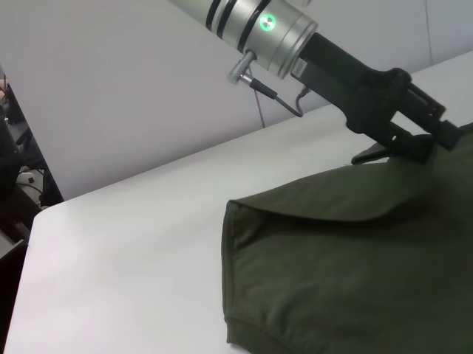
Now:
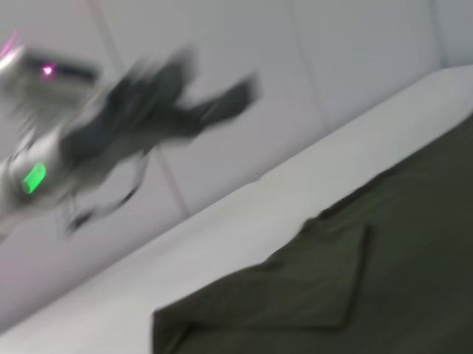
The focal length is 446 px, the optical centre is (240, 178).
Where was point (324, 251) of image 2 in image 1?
[416, 183]
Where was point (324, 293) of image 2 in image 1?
[411, 224]
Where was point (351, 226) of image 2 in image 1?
[451, 162]
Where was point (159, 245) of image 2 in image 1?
[231, 148]
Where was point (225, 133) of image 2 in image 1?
hidden
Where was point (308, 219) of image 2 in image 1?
hidden
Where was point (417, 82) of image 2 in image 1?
out of view
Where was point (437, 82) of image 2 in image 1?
out of view
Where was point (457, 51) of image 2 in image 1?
out of view
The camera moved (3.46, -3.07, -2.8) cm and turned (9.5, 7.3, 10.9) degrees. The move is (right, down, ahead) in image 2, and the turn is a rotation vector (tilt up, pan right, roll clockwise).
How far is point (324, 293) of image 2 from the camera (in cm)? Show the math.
Same point in image 1: (411, 224)
Lens distortion: small
Without the rotation = (411, 224) rotated by (-9.5, -7.3, -10.9) degrees = (364, 269)
Disparity in x = 364 − 324 = 40 px
Pixels from centre = 364 − 240 = 124 px
Depth = (focal length × move right − pixels from centre × move ahead) ÷ disparity = (446 × 3.46 − 124 × (-2.8)) ÷ 40 = (1543.16 − (-347.2)) ÷ 40 = 1890.36 ÷ 40 = 47.3 cm
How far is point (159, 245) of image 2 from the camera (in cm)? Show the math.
Same point in image 1: (231, 148)
Lens distortion: small
Without the rotation = (231, 148) rotated by (-9.5, -7.3, -10.9) degrees = (175, 230)
Disparity in x = 175 − 159 = 16 px
Pixels from centre = 175 − 240 = -65 px
Depth = (focal length × move right − pixels from centre × move ahead) ÷ disparity = (446 × 3.46 − (-65) × (-2.8)) ÷ 16 = (1543.16 − 182) ÷ 16 = 1361.16 ÷ 16 = 85.1 cm
